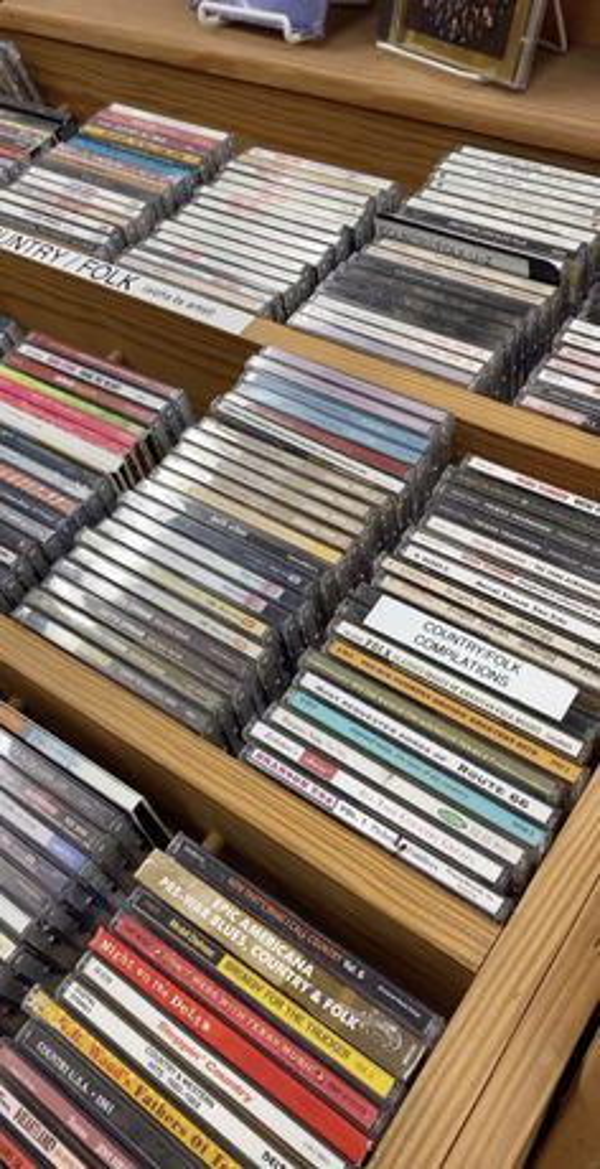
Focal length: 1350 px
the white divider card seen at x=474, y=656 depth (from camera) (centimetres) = 64.0
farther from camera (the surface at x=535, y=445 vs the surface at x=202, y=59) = surface at x=202, y=59
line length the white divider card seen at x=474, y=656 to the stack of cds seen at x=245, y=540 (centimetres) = 14.2
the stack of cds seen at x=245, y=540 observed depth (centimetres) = 70.8
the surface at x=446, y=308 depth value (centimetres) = 75.8
